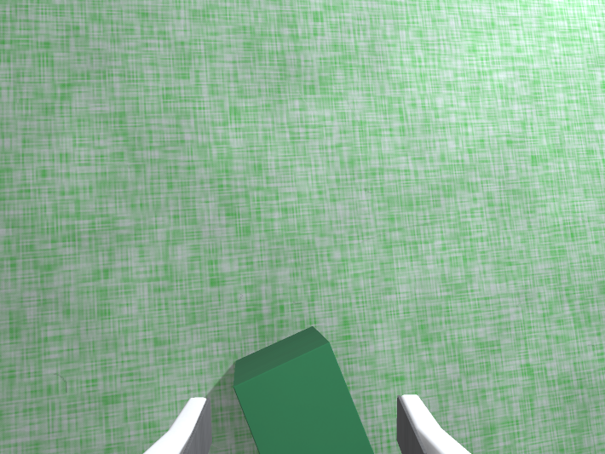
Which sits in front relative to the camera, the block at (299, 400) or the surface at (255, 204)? block at (299, 400)
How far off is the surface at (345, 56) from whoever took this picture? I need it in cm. 24.2
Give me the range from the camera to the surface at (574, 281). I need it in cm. 25.3
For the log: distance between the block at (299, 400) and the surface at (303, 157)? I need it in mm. 142
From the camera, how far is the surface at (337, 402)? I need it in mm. 175
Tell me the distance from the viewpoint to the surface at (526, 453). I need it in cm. 23.6
